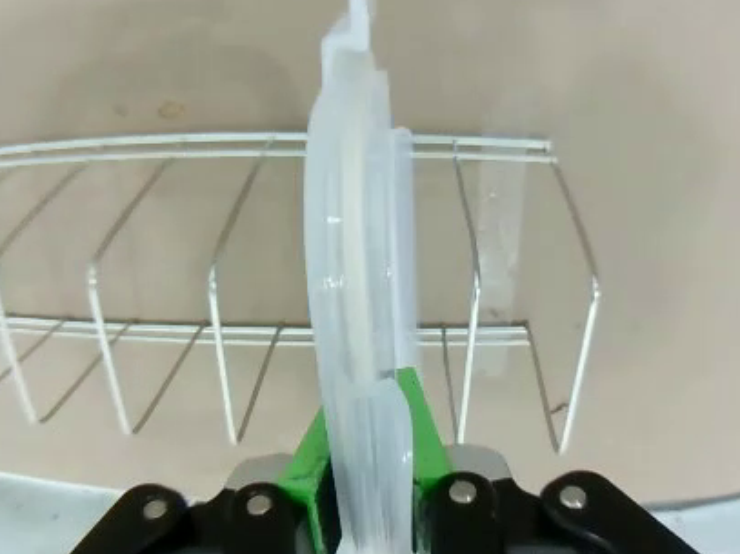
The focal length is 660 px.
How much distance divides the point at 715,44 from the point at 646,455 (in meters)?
0.215

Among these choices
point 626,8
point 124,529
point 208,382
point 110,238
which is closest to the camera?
point 124,529

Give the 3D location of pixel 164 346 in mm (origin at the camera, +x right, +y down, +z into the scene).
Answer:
(-99, 33, 309)

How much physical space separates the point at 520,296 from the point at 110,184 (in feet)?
0.613

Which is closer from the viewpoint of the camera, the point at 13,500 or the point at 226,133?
the point at 226,133

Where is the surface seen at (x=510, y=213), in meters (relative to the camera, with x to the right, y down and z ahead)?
(0.058, -0.026, 0.268)

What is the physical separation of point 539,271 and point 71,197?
0.210 m

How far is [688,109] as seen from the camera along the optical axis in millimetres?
242

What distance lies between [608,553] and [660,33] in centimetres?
21.0

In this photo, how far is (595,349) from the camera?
0.974ft

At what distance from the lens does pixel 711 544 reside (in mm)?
1374

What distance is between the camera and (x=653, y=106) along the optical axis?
243mm

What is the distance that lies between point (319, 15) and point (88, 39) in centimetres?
9.8

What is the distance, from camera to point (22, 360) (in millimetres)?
322

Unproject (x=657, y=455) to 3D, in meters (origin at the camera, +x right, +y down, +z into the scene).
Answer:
(0.155, 0.097, 0.327)

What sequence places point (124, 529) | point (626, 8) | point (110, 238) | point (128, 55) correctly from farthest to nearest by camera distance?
point (110, 238) > point (128, 55) > point (626, 8) > point (124, 529)

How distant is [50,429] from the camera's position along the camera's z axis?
34.4 cm

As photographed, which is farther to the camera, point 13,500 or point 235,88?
point 13,500

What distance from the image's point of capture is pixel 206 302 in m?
0.296

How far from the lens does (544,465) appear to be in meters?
0.331

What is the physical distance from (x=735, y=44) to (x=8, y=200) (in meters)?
0.327

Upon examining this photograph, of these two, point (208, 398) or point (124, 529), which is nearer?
point (124, 529)

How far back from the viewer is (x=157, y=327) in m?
0.302
